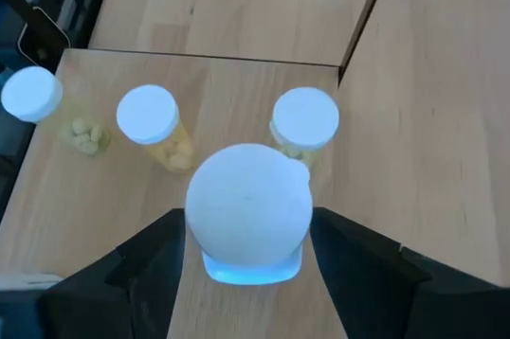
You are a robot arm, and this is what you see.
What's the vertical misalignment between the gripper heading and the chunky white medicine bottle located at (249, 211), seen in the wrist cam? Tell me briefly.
Looks like 11 mm up.

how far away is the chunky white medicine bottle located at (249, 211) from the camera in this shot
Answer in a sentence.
Its depth is about 90 mm.

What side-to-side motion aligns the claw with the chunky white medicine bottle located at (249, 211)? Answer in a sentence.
My estimate is 3 mm to the left.

